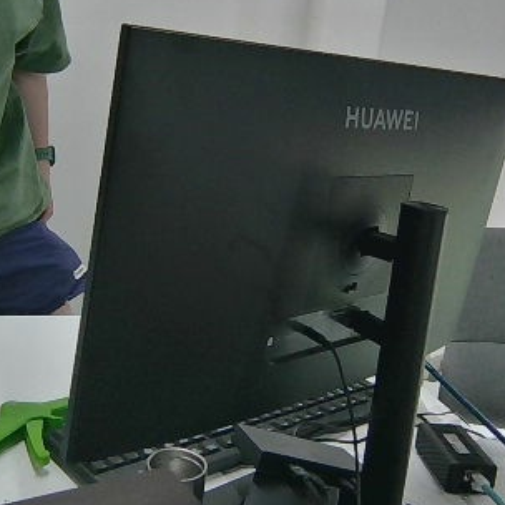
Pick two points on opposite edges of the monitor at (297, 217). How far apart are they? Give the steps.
Physical span ~ 31.4 cm
Endpoints: (268, 411), (322, 53)
Span in the image = sqrt((322 - 268)**2 + (411 - 53)**2) = 362 px
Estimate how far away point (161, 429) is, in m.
0.601
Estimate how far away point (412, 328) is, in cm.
64.1
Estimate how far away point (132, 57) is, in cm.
48.2
